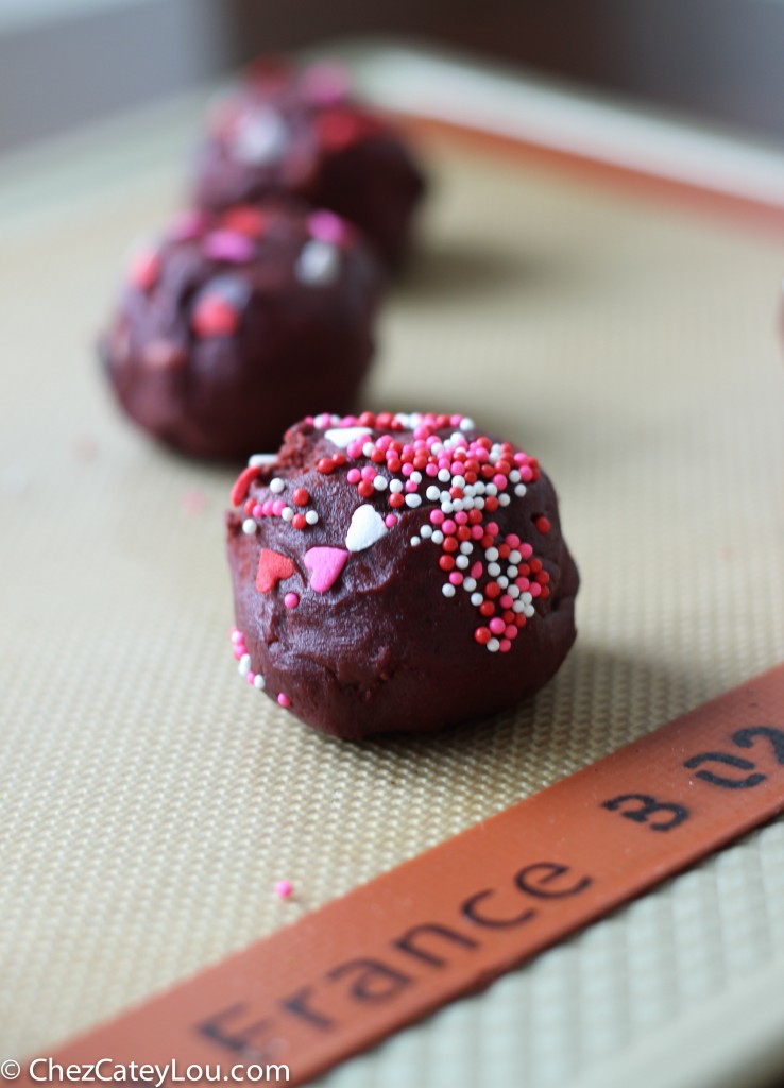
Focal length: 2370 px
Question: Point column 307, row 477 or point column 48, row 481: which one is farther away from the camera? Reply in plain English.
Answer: Point column 48, row 481 is further away.

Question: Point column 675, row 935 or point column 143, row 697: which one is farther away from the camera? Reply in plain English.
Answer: Point column 143, row 697 is further away.

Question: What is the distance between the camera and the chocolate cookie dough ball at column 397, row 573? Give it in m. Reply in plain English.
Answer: Estimated at 0.290 m.

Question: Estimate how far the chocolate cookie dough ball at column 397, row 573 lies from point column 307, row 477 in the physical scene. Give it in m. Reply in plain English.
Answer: Approximately 0.019 m.

